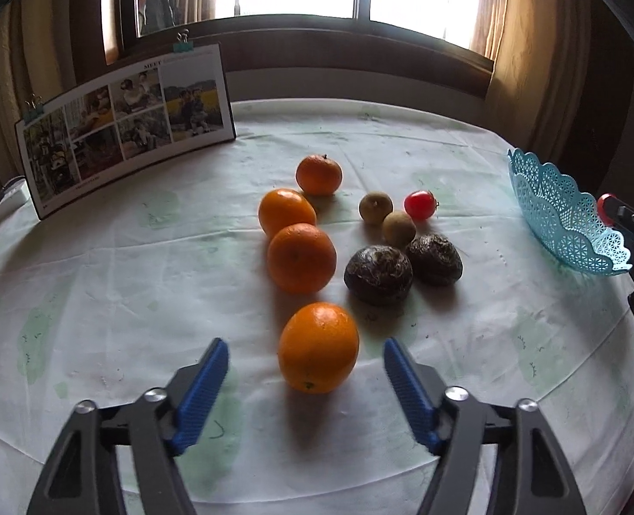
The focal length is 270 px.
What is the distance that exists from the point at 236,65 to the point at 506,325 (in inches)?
28.78

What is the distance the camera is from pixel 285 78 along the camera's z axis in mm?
578

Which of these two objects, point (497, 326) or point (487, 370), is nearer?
point (487, 370)

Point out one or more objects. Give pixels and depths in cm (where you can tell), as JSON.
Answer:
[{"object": "white power strip", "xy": [8, 199]}, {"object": "red tomato", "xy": [420, 204], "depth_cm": 20.6}, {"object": "photo board", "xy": [126, 123], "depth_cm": 22.8}, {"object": "basket", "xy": [569, 219]}]

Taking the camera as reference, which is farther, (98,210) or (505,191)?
(505,191)

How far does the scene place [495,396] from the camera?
0.378 ft

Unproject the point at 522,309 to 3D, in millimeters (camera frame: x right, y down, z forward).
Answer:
(158, 37, 157)

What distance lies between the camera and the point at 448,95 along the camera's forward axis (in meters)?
0.67

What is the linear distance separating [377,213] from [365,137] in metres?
0.19

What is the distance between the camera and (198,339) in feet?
0.43

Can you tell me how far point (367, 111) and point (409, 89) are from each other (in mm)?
404

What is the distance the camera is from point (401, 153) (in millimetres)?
311

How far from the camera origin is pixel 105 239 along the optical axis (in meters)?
0.18

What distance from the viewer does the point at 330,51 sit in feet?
1.79

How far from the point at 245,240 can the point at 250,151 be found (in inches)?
5.99

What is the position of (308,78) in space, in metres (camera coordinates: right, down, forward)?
(-0.018, -0.469, 0.589)

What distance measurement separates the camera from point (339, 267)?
0.17 m

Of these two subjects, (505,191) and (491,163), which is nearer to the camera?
(505,191)
